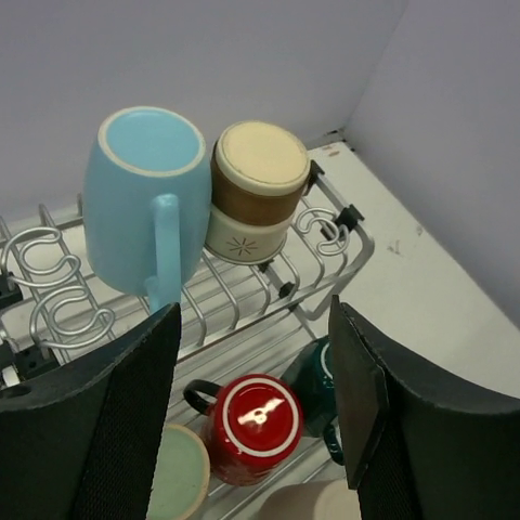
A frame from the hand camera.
**Suppose the dark teal cup at (308, 376) were placed in the light blue mug's spot. Would it appear larger in the camera image than it does now?**
yes

**Pulling the light blue mug to centre it in the picture: is the trailing edge its left or right side?**
left

**Suppose someone insists the light blue mug is not closer to the camera than the dark teal cup at (308, 376). Are they wrong or right?**
wrong

**Is the light blue mug closest to the right or left edge of the photo?**
left

**After turning the picture upside down, would the light blue mug end up nearer the top edge than the dark teal cup at (308, 376)?**
no

**If a robot that mixes up left and right were told to grab the one on the right in this view, which of the mint green cup at (182, 470) or the dark teal cup at (308, 376) would it grab?**
the mint green cup

